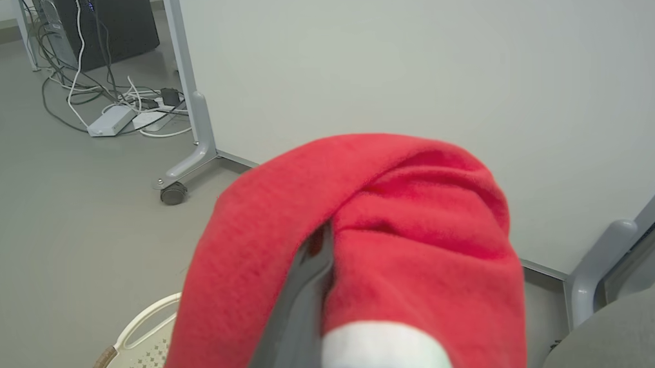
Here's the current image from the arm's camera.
Give me the range from the camera to pixel (405, 113).
595 mm

Give me the range from the camera to pixel (66, 102).
1307 mm

Give me the range from the camera to pixel (78, 176).
922 mm

Give me the range from the camera to pixel (366, 48).
567 mm

Give me the range from the camera to pixel (521, 205).
576 mm

Give me the range from the camera to pixel (198, 155).
892 mm

What's the z-distance of pixel (117, 5) from the camera?
1654 mm

